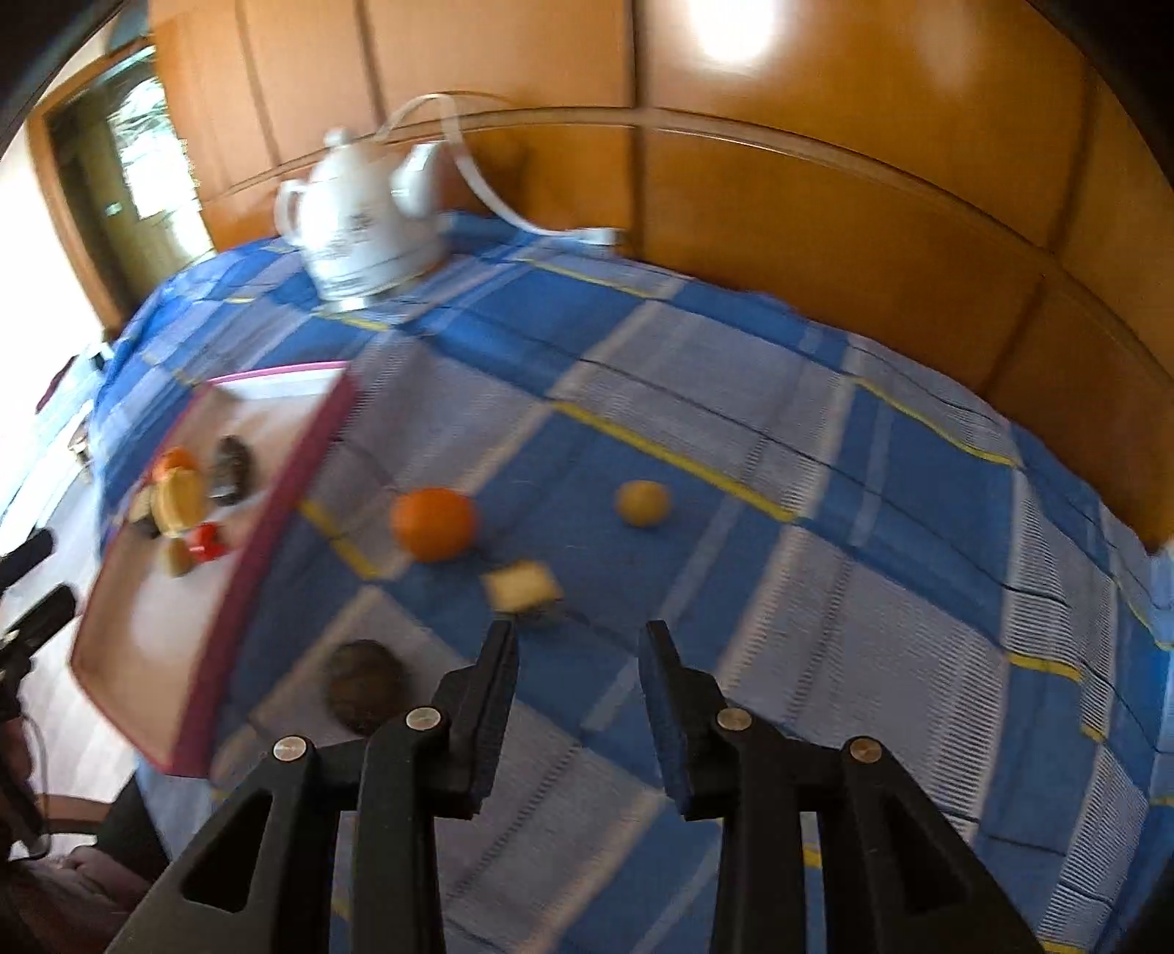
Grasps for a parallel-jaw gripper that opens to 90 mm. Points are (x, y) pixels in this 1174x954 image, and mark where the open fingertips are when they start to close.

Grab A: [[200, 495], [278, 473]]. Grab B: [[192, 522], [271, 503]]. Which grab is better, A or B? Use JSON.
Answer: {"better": "A", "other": "slips"}

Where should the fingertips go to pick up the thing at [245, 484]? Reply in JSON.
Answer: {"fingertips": [[210, 520], [261, 443]]}

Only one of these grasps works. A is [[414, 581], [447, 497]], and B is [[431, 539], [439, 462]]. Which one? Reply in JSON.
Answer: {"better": "A", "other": "finger_hits_object"}

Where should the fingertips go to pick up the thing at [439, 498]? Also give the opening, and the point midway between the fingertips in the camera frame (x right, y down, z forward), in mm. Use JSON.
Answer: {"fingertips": [[396, 570], [495, 507]], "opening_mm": 62, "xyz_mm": [-68, 14, 229]}

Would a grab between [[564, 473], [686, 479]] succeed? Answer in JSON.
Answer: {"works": false, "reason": "misses"}

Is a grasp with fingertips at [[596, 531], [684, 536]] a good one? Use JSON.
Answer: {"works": false, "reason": "slips"}

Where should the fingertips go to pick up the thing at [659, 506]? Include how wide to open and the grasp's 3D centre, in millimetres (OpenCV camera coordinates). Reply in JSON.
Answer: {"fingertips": [[601, 505], [685, 514]], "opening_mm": 45, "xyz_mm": [35, -1, 237]}

